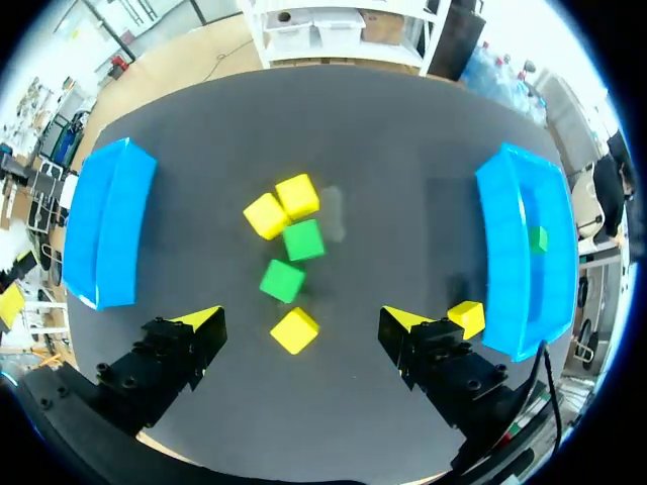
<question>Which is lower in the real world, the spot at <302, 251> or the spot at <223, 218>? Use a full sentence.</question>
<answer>The one that's lower is the spot at <223, 218>.</answer>
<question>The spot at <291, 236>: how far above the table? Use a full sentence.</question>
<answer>Measured up from the table, the spot at <291, 236> is at 28 mm.</answer>
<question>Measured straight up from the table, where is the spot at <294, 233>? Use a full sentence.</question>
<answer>The spot at <294, 233> is 28 mm above the table.</answer>
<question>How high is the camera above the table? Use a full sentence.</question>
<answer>The camera is 205 mm above the table.</answer>
